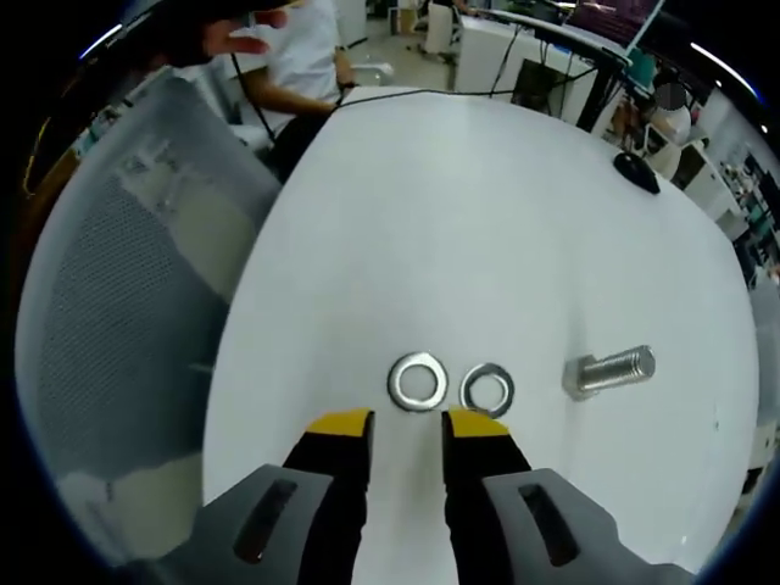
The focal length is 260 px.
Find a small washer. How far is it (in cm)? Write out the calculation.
Location: (421, 358)
Endpoints: (417, 352), (417, 411)
Size in pixels = 411 - 352 = 59 px
Physical size ≈ 3.5 cm
Depth = focal length · physical size / size in pixels = 260 · 3.5 / 59 = 15.4 cm
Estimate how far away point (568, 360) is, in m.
0.148
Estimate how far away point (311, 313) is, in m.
0.164
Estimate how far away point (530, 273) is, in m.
0.174
